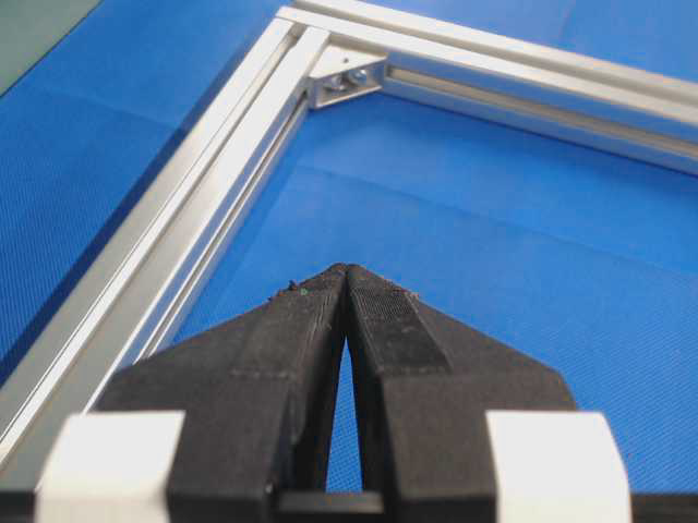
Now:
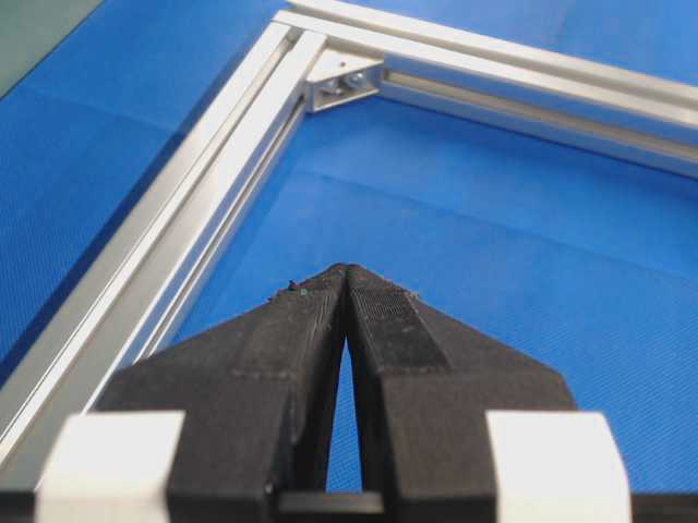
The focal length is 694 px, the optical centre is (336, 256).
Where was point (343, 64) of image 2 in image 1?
[345, 61]
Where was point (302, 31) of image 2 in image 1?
[305, 26]
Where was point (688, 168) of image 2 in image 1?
[691, 165]
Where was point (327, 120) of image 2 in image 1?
[331, 116]
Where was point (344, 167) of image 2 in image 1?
[345, 164]
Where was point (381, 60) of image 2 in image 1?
[384, 56]
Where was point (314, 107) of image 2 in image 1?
[317, 103]
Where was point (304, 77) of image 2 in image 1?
[307, 74]
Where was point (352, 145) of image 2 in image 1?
[354, 142]
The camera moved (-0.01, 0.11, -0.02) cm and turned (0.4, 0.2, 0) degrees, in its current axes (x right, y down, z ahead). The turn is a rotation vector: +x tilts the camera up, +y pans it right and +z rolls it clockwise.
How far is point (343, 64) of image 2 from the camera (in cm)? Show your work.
Match in image 1: (345, 61)
Lens distortion: small
Corrected for the turn = (345, 61) rotated by (-0.4, -0.2, 0) degrees = (343, 66)
Parallax in y = 66 - 64 = 2 px, too small to triangulate
Depth ≈ 29.2 cm
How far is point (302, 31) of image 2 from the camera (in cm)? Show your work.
Match in image 1: (305, 26)
Lens distortion: small
Corrected for the turn = (305, 26) rotated by (-0.4, -0.2, 0) degrees = (303, 31)
Parallax in x = 303 - 302 = 1 px, too small to triangulate
Depth ≈ 29.8 cm
